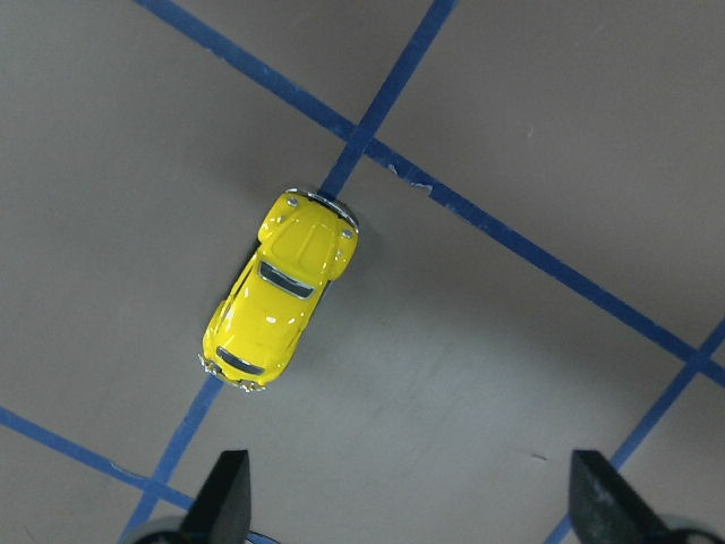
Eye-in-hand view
Checking: how far is the yellow beetle car seen at (x=281, y=290) from my camera right now in inches? Number only.
=> 10.1
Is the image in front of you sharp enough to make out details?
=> Yes, the image is mostly sharp, with fairly soft, slightly dim lighting.
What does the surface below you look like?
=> It is a plain grey surface marked with crossing blue lines.
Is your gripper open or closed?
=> It is open.
